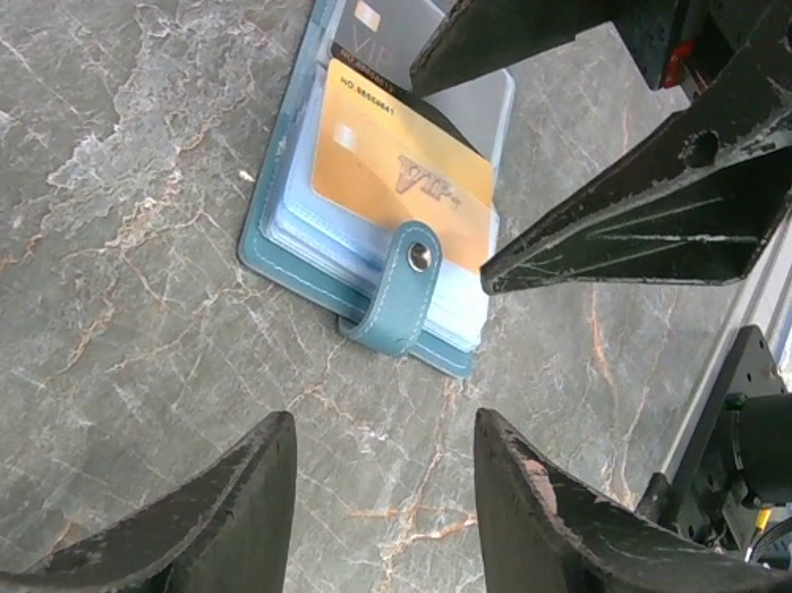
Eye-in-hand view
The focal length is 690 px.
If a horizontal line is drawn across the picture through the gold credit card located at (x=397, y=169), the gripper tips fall below it.
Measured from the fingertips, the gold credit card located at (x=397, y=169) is 13 cm away.
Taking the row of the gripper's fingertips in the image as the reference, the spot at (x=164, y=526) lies below it.
